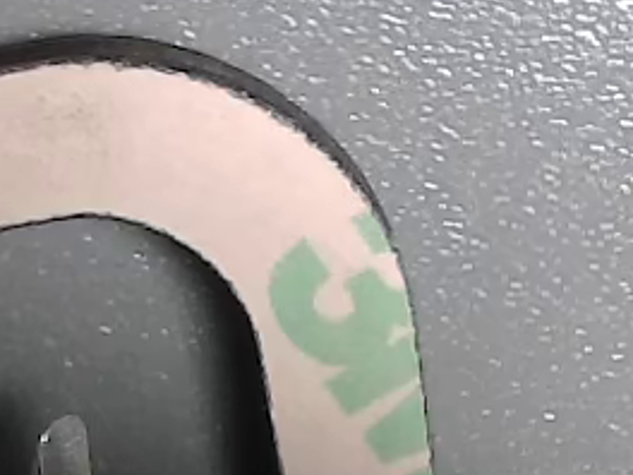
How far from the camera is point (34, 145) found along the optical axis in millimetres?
106

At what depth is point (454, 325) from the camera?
12.1 centimetres

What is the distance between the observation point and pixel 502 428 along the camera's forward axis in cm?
12.4

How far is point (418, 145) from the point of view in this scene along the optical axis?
11.5cm

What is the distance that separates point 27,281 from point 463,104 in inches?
1.30

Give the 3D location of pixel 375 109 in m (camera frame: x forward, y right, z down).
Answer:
(0.114, 0.004, -0.009)

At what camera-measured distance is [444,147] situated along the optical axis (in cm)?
11.5

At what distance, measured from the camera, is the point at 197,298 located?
0.386 ft

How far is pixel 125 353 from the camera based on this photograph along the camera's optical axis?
0.390 feet

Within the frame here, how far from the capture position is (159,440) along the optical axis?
0.399 feet

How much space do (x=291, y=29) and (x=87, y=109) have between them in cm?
1.5

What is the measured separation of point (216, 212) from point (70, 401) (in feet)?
0.07

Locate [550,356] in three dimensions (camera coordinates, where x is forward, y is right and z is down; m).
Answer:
(0.122, 0.017, 0.009)

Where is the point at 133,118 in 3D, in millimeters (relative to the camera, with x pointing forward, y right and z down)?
(106, -12, -8)

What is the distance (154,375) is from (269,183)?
20 millimetres

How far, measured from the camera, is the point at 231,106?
4.17 inches

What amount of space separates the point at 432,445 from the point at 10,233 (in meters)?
0.03
